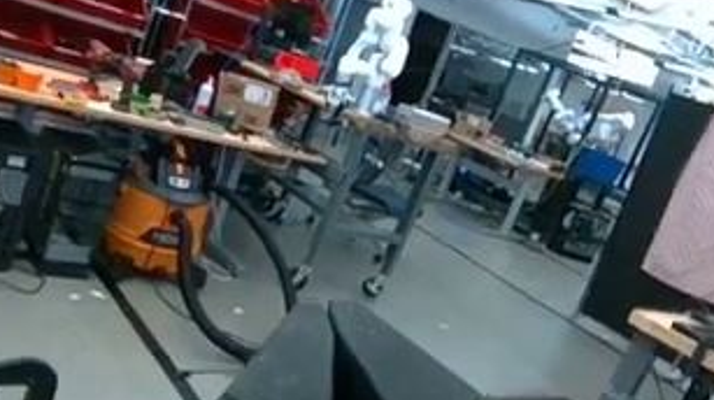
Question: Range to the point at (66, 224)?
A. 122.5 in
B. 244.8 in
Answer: A

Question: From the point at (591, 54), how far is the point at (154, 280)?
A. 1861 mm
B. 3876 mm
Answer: B

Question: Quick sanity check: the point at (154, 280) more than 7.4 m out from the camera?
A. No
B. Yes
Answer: A

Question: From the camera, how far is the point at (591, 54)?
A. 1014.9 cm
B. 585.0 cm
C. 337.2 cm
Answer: B

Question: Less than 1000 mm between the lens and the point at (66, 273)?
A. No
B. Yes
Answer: A

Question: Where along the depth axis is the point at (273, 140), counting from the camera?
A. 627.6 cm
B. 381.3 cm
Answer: B

